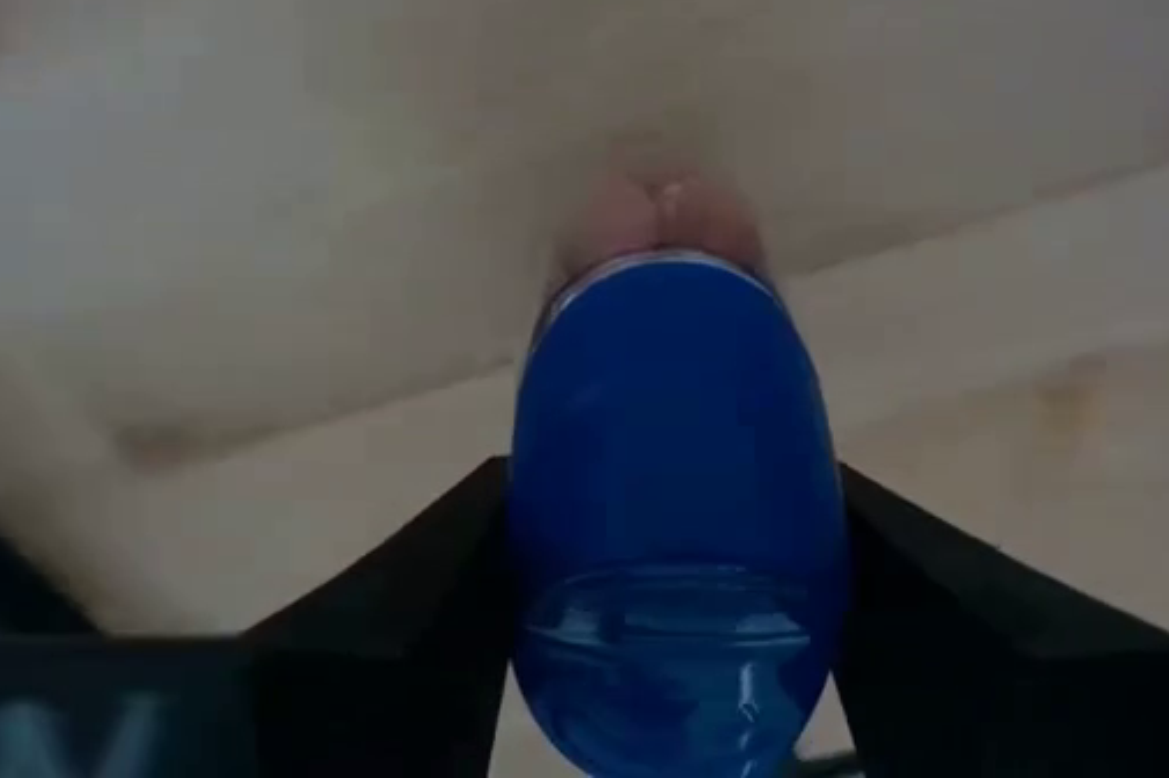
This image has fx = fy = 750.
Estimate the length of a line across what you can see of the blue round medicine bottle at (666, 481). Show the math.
Physical size ≈ 3.7 cm
Edges: (512, 481), (841, 481)
Size in pixels = 841 - 512 = 329 px
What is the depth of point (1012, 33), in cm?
14.6
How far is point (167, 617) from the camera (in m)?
0.22
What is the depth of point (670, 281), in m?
0.09
